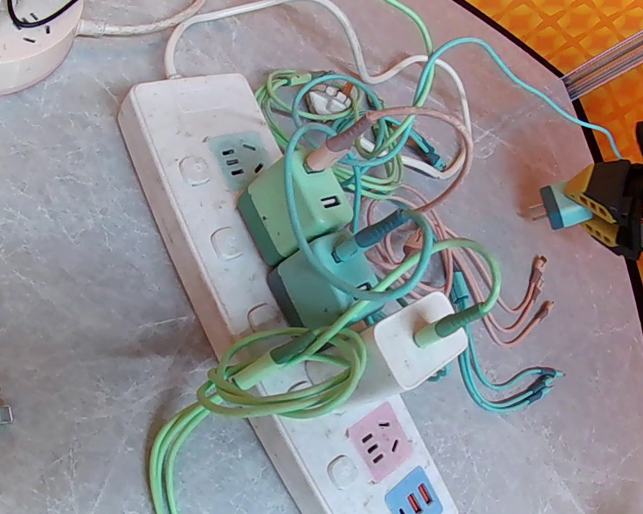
> How far off is the long white plastic power strip at <178, 130> from whoever took this picture?
[A] 173 millimetres
[B] 255 millimetres
[C] 79 millimetres
[D] 117 millimetres
B
> How far off is the white cube charger at <408, 352> from whoever took this picture?
[A] 429 millimetres
[B] 212 millimetres
[C] 871 millimetres
B
> How far off is pixel <576, 140> from whoever took this picture?
[A] 431 millimetres
[B] 686 millimetres
B
